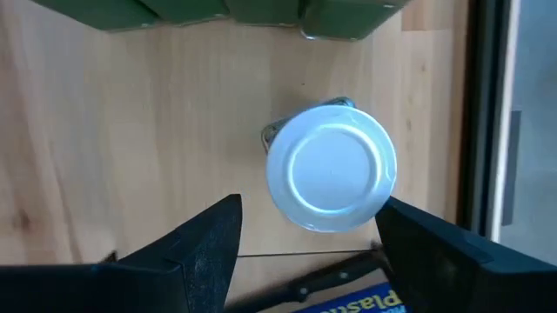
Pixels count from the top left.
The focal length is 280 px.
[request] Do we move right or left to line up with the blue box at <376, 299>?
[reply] right
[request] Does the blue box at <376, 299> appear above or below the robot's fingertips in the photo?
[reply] below
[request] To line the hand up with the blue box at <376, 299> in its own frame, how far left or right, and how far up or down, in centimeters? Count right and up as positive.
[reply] 7, -15
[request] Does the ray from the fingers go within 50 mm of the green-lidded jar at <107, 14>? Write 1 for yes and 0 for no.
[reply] 0
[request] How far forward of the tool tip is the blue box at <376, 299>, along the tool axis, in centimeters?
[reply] 10
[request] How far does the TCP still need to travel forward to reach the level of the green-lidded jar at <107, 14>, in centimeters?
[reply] 7
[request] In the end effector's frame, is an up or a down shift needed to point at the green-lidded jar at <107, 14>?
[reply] up
